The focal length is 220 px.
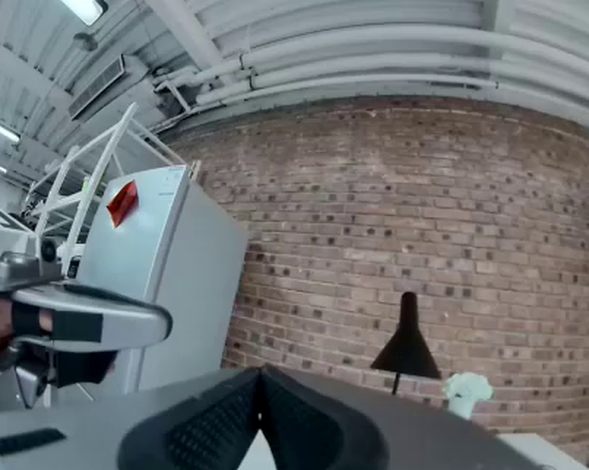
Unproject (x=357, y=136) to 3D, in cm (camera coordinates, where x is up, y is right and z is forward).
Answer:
(58.0, 37.6, 125.4)

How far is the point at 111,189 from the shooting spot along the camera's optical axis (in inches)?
29.24

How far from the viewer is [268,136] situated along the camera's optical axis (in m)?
1.448

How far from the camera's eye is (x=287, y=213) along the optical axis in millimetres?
1185

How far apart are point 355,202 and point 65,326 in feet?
3.735

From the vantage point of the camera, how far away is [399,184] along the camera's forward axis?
3.549ft

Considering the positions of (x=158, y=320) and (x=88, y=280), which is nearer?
(x=158, y=320)

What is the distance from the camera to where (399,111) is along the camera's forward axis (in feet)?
4.094

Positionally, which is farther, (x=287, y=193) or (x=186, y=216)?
(x=287, y=193)

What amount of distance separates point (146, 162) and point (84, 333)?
59.00 inches

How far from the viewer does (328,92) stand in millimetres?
1429

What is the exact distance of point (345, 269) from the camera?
1.002m

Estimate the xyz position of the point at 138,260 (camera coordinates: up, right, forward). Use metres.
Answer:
(-0.071, -0.463, 0.555)

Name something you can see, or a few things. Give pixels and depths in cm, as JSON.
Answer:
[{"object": "distant lamp", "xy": [409, 343], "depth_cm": 39.2}]

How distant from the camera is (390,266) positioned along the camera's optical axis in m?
0.954

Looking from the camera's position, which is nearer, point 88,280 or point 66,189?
point 88,280

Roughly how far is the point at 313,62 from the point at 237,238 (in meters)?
1.210

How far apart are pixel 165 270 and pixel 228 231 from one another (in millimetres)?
371
